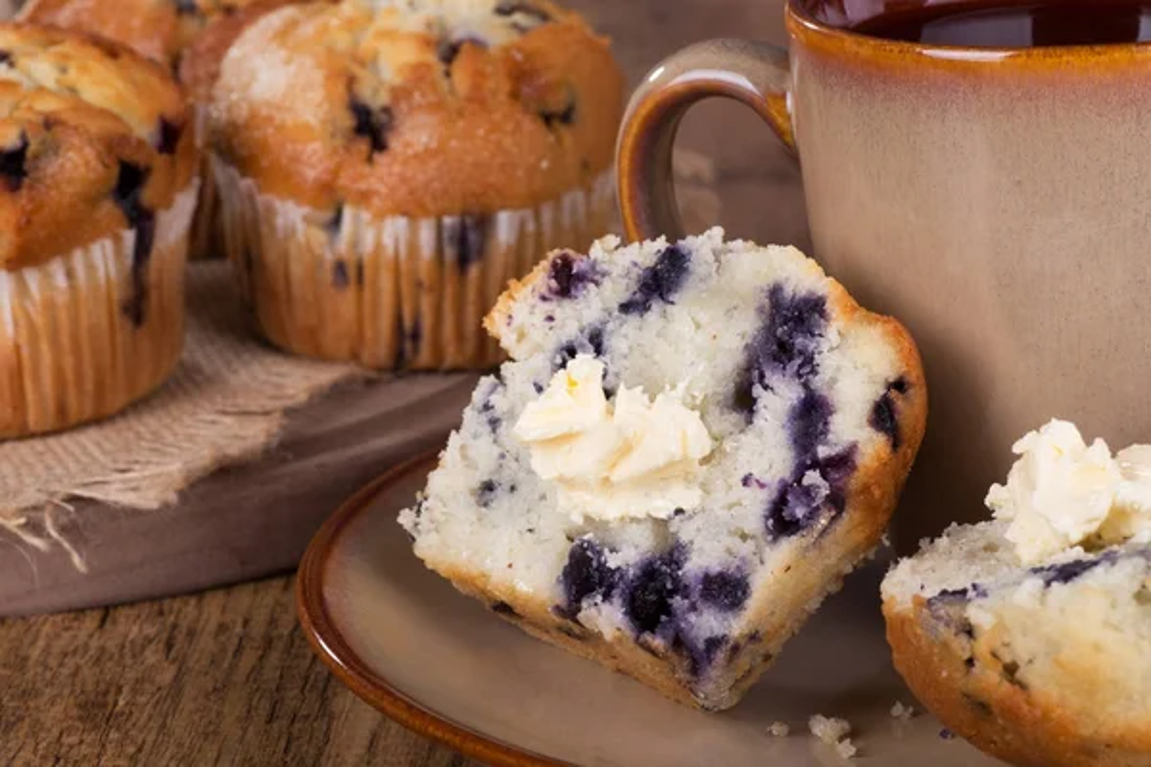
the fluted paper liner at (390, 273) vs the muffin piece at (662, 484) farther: fluted paper liner
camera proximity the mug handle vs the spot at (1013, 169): spot at (1013, 169)
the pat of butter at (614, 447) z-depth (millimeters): 357
